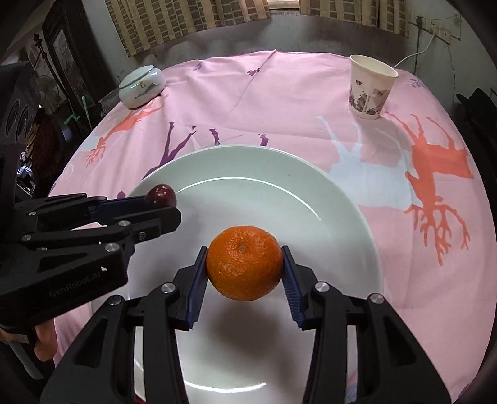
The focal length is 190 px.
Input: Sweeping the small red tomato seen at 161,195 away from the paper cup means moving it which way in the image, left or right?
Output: left
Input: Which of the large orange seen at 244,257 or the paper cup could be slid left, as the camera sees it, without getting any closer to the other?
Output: the large orange
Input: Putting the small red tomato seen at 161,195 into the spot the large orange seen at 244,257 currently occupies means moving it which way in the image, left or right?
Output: right
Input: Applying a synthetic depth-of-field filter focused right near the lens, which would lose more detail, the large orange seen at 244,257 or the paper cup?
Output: the paper cup
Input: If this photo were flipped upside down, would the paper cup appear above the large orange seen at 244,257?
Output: no
